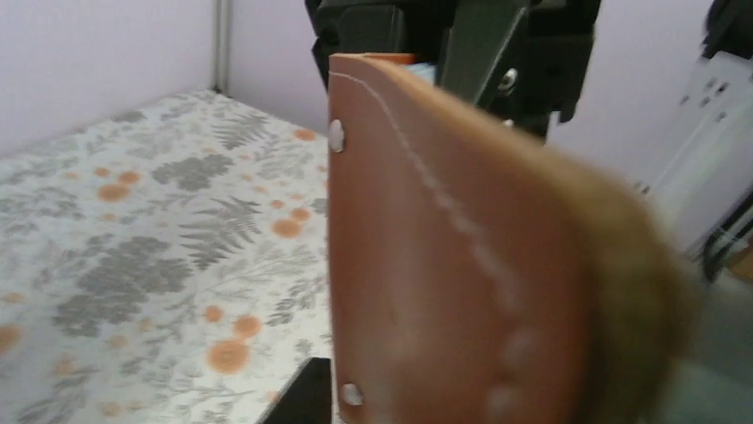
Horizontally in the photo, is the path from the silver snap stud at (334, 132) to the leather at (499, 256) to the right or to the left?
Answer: right
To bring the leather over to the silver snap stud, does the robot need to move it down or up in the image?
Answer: up
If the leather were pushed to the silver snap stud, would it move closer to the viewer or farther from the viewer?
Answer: farther
